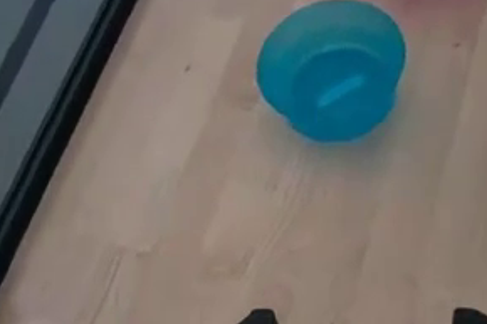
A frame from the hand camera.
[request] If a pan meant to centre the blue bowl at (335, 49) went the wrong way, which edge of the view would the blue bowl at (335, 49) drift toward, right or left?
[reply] right
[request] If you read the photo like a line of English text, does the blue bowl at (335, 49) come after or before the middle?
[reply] after
